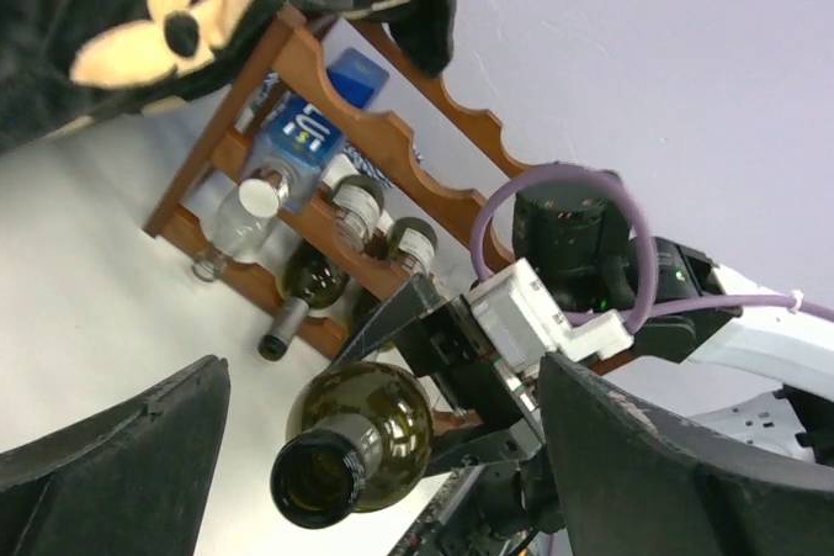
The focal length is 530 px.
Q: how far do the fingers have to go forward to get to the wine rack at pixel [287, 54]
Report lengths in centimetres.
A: 32 cm from the fingertips.
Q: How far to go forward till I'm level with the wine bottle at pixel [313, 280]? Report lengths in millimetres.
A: 294 mm from the fingertips.
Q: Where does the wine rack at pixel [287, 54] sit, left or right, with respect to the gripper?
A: Left, that's it.
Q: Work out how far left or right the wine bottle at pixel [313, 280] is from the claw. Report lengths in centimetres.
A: I'd say 8 cm to the left.
